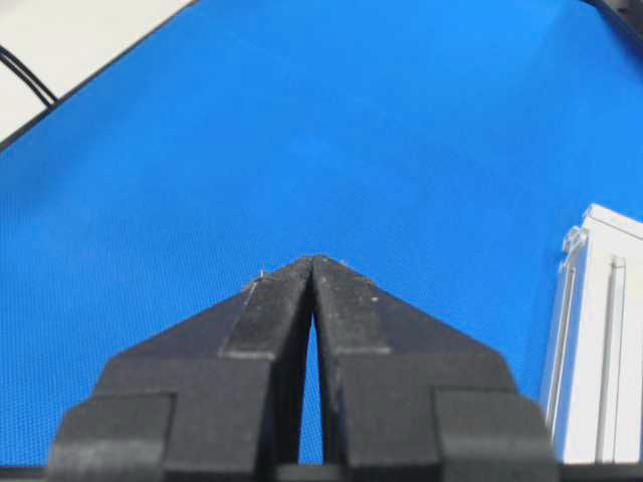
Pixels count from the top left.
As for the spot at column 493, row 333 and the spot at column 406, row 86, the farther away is the spot at column 406, row 86.
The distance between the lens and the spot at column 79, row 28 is 15.0 inches.
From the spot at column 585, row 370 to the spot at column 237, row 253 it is 6.0 inches.
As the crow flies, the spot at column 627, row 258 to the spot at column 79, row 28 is 12.7 inches.
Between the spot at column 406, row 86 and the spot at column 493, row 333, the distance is 7.2 inches.
